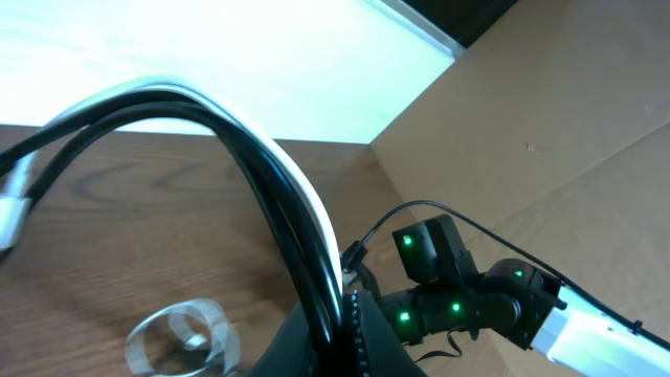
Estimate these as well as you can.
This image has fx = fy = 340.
What's farther from the viewpoint: the spot at (417, 234) or the spot at (486, 64)?
=> The spot at (486, 64).
Quick one: depth of the spot at (30, 22)?
=> 35.1 centimeters.
The spot at (296, 328) closer than 3 centimeters to the lens?
=> No.
Along the viewing direction, how far away is the spot at (586, 218)?
=> 75.6 centimeters.
Taking 100 centimeters as the threshold, is the spot at (84, 163) beyond it from the camera?
=> No.
At what distance from the camera does the spot at (617, 160) appear?
=> 71.6 centimeters.
Compute the norm of the vector from the spot at (296, 328) to the spot at (417, 234).
=> 31.8 centimeters.
